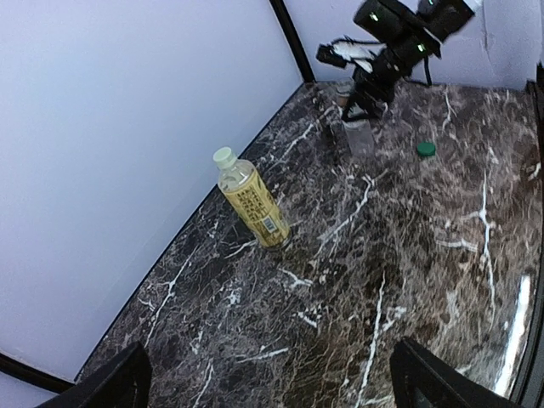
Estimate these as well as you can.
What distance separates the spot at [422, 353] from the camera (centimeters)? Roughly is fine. Approximately 7 centimeters.
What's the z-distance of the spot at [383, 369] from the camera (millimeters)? Approximately 319 millimeters.
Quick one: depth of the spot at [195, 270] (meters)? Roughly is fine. Approximately 0.57 meters.
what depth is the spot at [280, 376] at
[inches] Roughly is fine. Approximately 15 inches.
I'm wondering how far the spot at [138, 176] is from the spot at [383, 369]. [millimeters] Approximately 587 millimeters.
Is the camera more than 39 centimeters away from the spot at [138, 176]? Yes.
